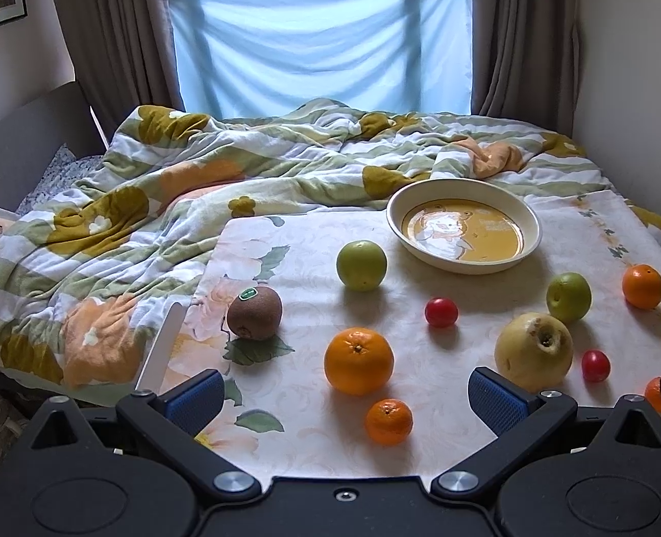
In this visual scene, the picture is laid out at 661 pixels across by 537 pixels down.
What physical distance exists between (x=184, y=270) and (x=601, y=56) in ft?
4.962

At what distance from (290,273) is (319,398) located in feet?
0.565

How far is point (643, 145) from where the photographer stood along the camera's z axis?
0.852 metres

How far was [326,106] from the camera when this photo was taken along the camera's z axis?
1346mm

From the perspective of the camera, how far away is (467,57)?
1.424 metres

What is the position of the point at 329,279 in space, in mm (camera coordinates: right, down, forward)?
(-1, 13, 430)

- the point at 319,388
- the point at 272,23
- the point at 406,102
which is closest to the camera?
the point at 319,388

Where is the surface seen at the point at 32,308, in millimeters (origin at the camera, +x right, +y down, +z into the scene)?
(-713, 84, 699)

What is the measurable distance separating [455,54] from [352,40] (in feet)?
1.477

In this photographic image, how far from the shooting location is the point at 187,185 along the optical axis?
969mm

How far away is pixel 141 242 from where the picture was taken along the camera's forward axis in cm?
89.1

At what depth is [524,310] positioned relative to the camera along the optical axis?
364mm

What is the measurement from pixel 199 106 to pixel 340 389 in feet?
5.459

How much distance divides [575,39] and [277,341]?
154.8 cm

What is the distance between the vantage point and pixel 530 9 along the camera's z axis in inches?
43.19

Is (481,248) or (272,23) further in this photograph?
(272,23)

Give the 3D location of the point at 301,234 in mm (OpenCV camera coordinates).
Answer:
(-39, -45, 503)

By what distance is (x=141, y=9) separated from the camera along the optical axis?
1.107m

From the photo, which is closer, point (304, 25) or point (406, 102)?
point (304, 25)

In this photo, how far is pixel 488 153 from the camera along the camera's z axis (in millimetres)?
1020

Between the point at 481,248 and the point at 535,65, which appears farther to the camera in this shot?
the point at 535,65

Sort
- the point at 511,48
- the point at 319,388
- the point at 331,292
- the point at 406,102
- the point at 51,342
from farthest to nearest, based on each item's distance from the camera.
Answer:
the point at 406,102 > the point at 511,48 > the point at 51,342 > the point at 331,292 > the point at 319,388

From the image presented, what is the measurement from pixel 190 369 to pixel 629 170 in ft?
4.440
